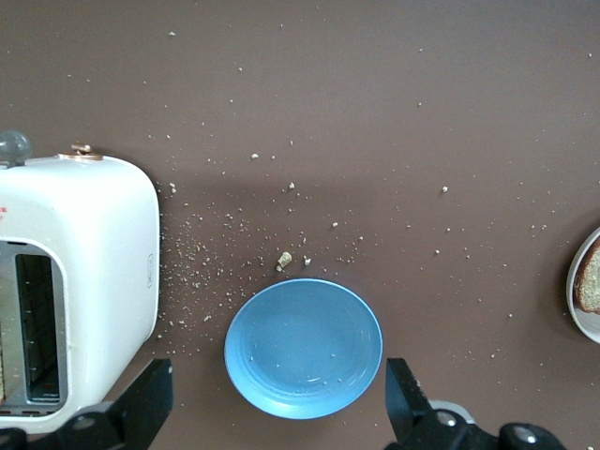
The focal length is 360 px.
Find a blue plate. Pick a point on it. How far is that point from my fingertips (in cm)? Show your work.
Where the fingertips would meet: at (280, 366), depth: about 16.4 cm
Blue plate: at (303, 342), depth: about 46.9 cm
Ahead = object depth - fingertip depth = 46.9 - 16.4 = 30.5 cm
Right of the fingertips: about 1.1 cm
Down from the fingertips: about 8.5 cm
Total distance = sqrt(ahead^2 + right^2 + down^2) = sqrt(30.5^2 + 1.1^2 + 8.5^2) = 31.7 cm
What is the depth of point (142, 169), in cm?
40.8
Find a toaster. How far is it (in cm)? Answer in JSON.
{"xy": [80, 208], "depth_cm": 26.6}
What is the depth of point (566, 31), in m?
0.406
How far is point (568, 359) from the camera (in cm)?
51.1
